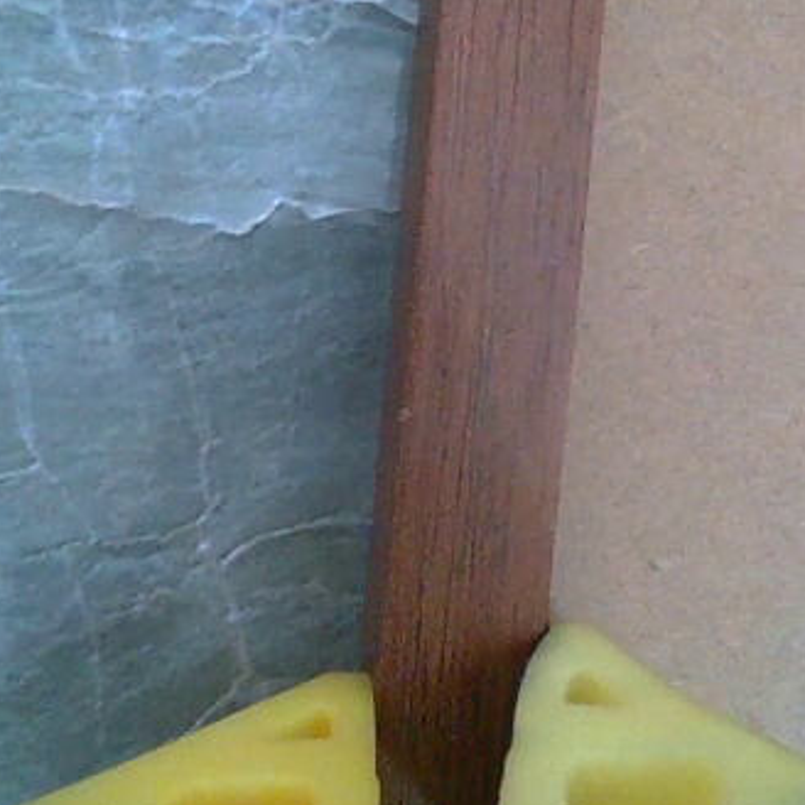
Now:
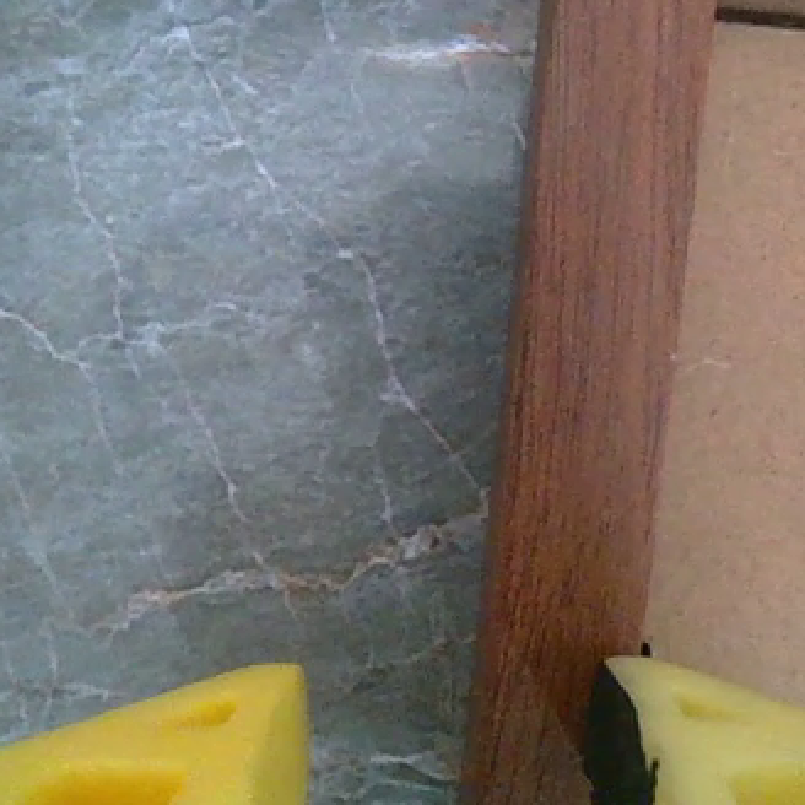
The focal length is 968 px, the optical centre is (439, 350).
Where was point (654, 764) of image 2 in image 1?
on the gripper
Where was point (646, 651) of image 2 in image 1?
on the gripper
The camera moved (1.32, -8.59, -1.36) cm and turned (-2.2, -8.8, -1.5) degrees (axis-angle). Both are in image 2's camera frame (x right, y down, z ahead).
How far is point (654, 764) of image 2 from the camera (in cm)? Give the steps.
Match in image 1: it moves with the camera, so can't triangulate
Estimated depth ≈ 6.9 cm
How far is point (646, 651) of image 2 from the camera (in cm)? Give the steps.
Match in image 1: it moves with the camera, so can't triangulate
Estimated depth ≈ 9.9 cm
